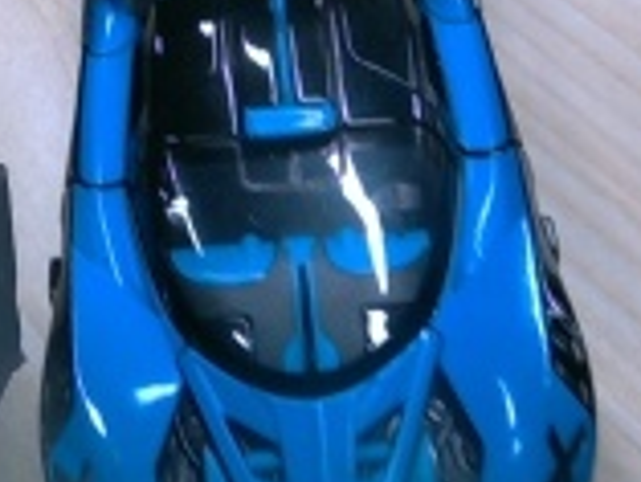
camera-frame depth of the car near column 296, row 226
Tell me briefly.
About 11.6 cm from the camera.

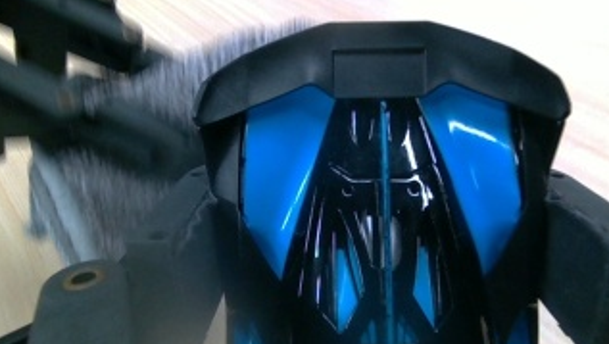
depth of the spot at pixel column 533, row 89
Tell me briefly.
About 7.1 cm from the camera.

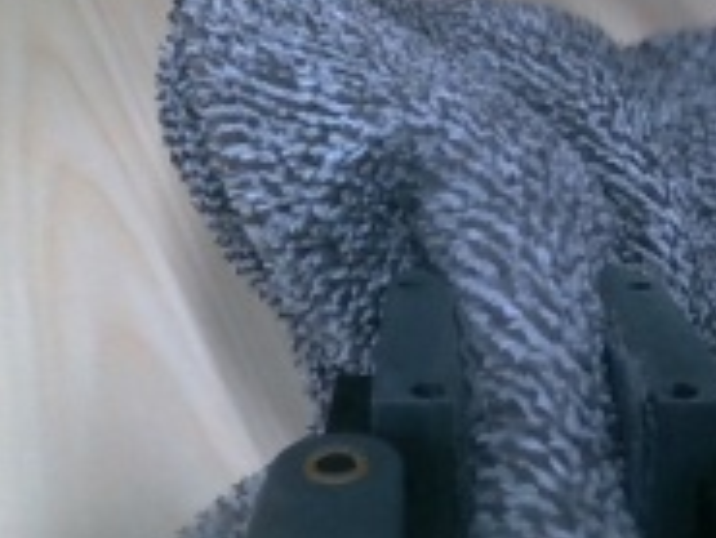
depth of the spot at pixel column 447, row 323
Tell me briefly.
About 8.2 cm from the camera.

